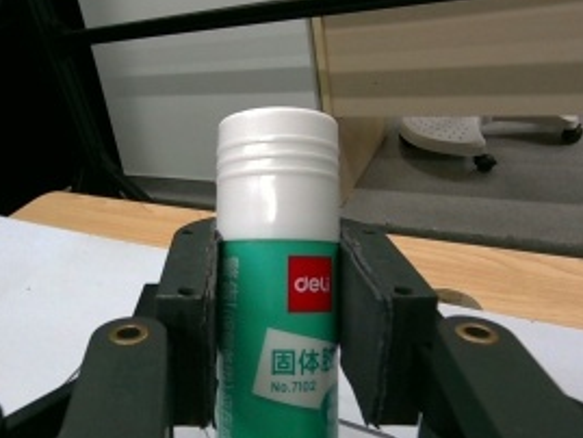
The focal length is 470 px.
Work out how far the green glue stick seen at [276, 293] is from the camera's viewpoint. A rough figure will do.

0.1m

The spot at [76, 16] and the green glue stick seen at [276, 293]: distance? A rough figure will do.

1.8m

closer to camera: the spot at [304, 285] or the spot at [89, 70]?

the spot at [304, 285]

